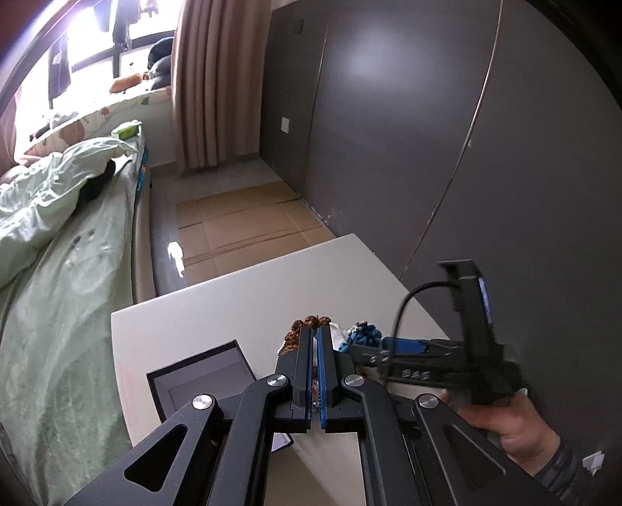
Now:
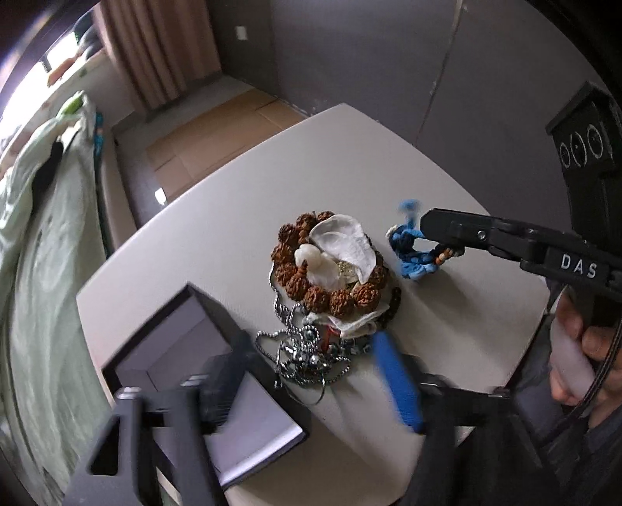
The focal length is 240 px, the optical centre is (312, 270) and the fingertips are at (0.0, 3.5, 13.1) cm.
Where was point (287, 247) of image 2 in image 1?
[297, 334]
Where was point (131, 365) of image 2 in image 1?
[162, 381]
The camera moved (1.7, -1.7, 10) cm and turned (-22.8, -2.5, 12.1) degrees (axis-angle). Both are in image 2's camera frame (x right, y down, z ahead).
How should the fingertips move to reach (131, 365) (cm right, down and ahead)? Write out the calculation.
Match in image 1: (162, 381)
Lens distortion: too large to triangulate
Estimated depth ≈ 13.6 cm
Right of the camera ≈ -14.2 cm
Down from the camera ≈ 7.4 cm
Offset = (right, down, depth) - fingertips = (-14.2, 7.4, 13.6) - (0.0, 3.5, 13.1) = (-14.2, 3.9, 0.5) cm
Would the fingertips close on that exact spot? no
